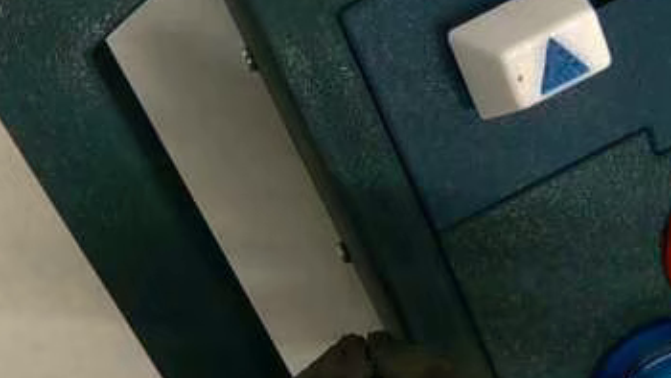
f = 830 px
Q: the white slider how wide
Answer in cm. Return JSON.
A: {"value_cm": 1.9}
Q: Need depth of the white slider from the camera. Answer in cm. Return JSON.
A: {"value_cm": 10.7}
